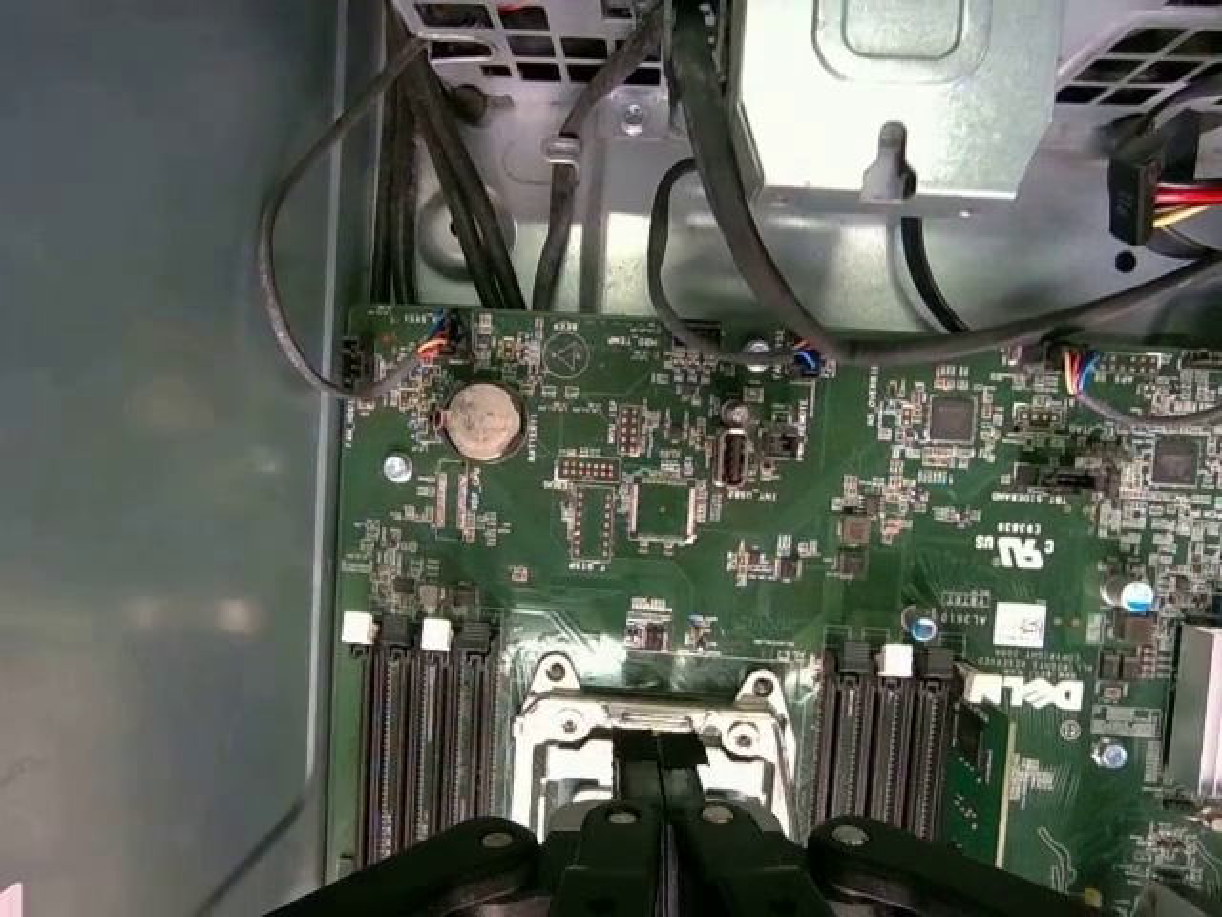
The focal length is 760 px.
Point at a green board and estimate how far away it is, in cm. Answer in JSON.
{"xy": [652, 539], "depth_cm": 20.2}
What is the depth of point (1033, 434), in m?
0.196
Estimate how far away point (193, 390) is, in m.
0.143
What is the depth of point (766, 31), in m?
0.115
